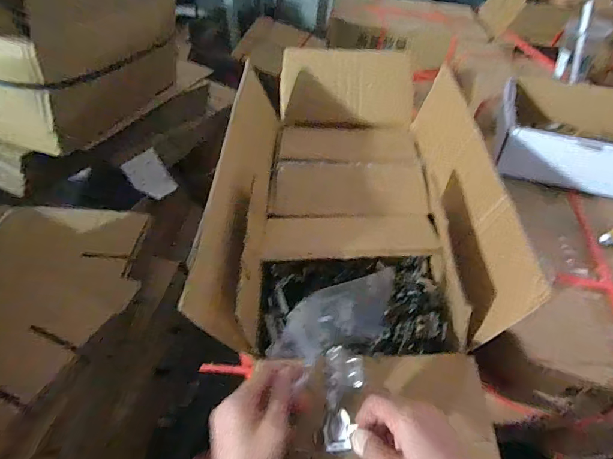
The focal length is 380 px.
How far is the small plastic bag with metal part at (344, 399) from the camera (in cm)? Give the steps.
Edge pixels: (341, 347), (337, 454)
Actual span ≈ 11.8 cm
Apparent span = sqrt((341 - 337)^2 + (454 - 347)^2) = 107 px
Depth = focal length * actual span / apparent span = 380 * 11.8 / 107 = 41.9 cm
